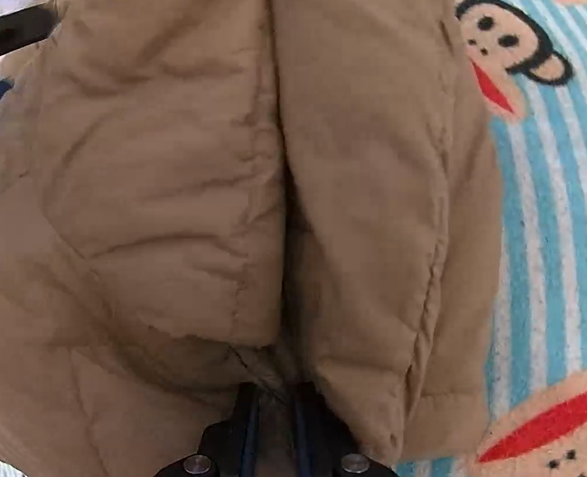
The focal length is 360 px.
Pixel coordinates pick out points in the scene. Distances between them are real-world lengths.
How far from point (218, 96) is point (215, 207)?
0.100ft

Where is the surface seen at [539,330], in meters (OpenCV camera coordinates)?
(0.092, 0.029, 0.107)

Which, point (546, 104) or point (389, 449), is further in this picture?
point (546, 104)

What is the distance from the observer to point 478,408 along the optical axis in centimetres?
9.6

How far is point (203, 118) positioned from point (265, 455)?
103mm

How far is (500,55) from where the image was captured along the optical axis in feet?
0.446

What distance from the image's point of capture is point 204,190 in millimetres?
87

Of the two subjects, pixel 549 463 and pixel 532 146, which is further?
pixel 532 146

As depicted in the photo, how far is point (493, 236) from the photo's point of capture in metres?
0.109

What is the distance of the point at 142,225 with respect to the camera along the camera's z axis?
85 mm

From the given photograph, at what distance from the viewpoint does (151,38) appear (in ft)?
0.288

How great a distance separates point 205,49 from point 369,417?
0.352 ft

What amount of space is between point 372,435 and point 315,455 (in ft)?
0.055

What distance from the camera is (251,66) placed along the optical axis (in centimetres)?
8.8

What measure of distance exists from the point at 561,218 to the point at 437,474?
0.364 feet

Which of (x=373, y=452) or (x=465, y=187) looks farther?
(x=465, y=187)

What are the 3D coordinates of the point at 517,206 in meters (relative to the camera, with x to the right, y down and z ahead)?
(0.088, -0.017, 0.122)

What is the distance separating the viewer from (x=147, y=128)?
88mm

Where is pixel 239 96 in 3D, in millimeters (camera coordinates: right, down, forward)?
(-13, -38, 88)

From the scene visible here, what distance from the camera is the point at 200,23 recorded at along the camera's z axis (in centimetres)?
8.9

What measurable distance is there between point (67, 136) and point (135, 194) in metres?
0.034
